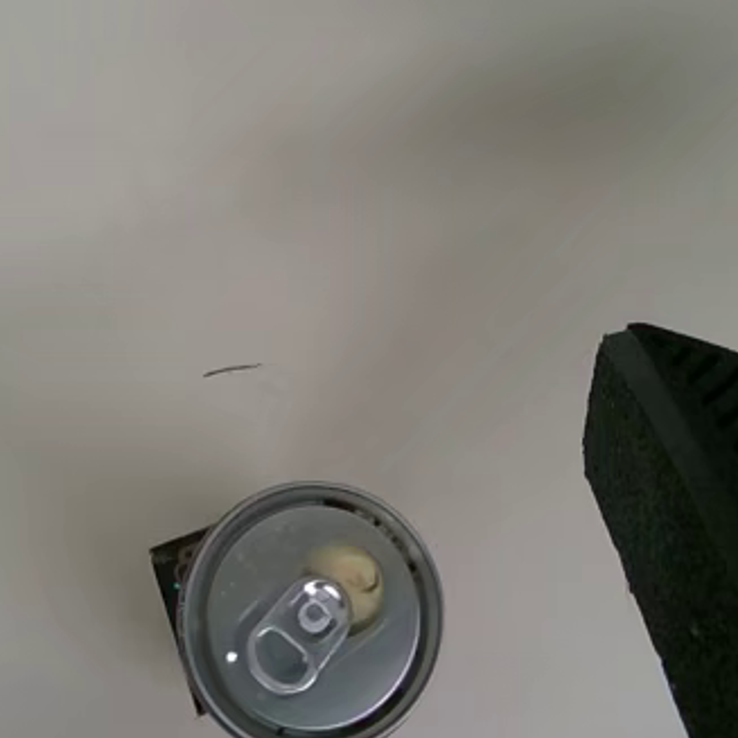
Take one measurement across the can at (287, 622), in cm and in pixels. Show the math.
Physical size ≈ 5.5 cm
Endpoints: (177, 622), (441, 622)
Size in the image = 441 - 177 = 264 px
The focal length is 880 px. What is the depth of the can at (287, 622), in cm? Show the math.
Depth = focal length · physical size / size in the image = 880 · 5.5 / 264 = 18.3 cm
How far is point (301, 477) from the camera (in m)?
0.34
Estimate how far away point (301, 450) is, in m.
0.34
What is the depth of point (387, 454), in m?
0.34
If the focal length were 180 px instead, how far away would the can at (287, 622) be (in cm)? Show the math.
Depth = focal length · physical size / size in the image = 180 · 5.5 / 264 = 3.8 cm
